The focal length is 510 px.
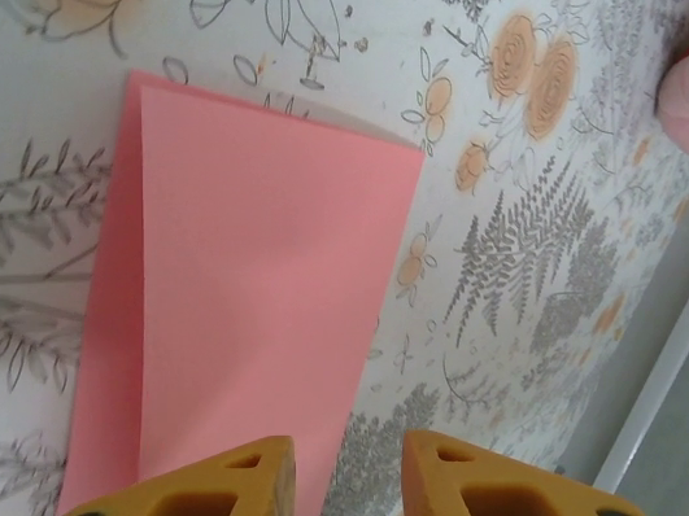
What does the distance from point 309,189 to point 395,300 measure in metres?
0.073

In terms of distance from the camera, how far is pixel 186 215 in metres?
0.103

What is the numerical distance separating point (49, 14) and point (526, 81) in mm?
163

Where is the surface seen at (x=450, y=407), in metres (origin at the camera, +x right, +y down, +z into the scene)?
(0.057, 0.080, 0.273)

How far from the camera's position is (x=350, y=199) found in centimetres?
13.9

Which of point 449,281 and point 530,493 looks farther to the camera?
point 449,281

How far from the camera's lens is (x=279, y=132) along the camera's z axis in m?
0.113

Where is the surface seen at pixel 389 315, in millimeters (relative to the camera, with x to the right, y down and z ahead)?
(17, 21, 187)

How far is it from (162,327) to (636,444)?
0.729m

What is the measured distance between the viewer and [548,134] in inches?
8.82

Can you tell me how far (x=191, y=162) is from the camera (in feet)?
0.327

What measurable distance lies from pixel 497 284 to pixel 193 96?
191 mm

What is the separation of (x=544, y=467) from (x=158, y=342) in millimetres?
575

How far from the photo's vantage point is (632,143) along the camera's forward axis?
32.2 cm

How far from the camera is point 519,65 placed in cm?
18.4

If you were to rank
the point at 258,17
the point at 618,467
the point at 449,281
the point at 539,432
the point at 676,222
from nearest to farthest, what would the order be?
the point at 258,17, the point at 449,281, the point at 539,432, the point at 676,222, the point at 618,467

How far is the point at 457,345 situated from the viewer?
245 millimetres

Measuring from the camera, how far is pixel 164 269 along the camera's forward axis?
0.344 ft

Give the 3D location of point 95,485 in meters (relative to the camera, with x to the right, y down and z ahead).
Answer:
(-0.058, 0.053, 0.117)

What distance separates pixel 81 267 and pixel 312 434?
10.3 cm

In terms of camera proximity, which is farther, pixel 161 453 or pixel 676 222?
pixel 676 222

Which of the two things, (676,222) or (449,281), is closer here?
(449,281)

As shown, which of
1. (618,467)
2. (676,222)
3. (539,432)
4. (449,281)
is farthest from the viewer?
(618,467)
